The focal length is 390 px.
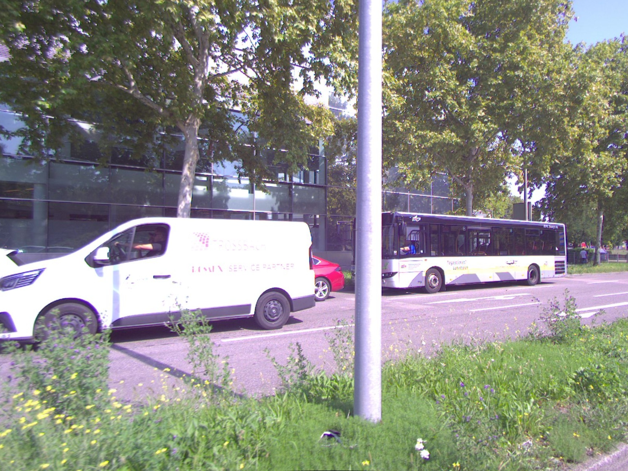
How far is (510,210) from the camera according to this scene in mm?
23073

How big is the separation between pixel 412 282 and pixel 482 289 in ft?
9.29

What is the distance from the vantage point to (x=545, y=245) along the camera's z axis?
1707cm

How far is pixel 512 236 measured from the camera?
62.0 feet

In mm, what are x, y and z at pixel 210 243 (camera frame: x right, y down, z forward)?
(-1727, 126, 6604)

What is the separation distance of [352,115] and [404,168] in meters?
15.2

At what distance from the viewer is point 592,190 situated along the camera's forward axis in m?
24.0

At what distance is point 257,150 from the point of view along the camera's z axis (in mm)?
18009

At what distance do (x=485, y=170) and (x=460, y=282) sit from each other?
8.06 meters

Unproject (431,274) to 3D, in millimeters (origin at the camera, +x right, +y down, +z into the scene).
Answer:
(4053, 1287, 13137)

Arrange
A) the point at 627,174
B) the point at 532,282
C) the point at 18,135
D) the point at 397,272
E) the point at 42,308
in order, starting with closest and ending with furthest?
the point at 42,308 < the point at 397,272 < the point at 18,135 < the point at 532,282 < the point at 627,174

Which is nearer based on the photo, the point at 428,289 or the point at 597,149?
the point at 428,289

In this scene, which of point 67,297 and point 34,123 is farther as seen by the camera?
point 34,123

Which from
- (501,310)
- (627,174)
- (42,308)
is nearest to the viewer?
(42,308)

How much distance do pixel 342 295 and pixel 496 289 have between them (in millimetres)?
5790

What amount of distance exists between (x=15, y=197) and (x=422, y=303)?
19.3m

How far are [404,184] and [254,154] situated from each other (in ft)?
22.8

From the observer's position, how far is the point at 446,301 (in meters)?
10.5

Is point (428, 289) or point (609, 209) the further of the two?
point (609, 209)

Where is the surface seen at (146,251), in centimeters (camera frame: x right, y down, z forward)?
(-260, 23, 615)

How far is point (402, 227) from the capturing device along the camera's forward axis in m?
12.3

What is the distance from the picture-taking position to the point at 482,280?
1761 centimetres

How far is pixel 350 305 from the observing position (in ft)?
31.5
